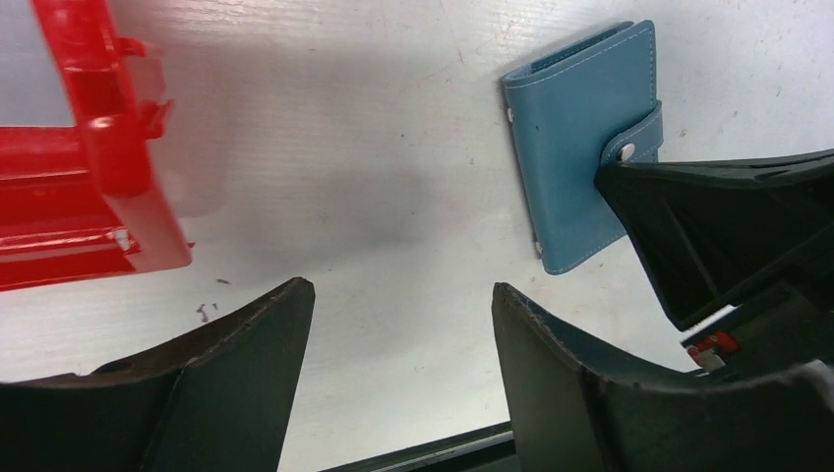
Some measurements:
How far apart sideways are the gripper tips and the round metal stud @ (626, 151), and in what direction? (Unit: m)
0.105 m right
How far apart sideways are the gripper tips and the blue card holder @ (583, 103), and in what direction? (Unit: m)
0.079 m right
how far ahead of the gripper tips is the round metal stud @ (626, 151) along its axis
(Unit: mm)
80 mm
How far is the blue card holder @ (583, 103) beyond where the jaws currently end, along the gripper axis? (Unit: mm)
85 mm
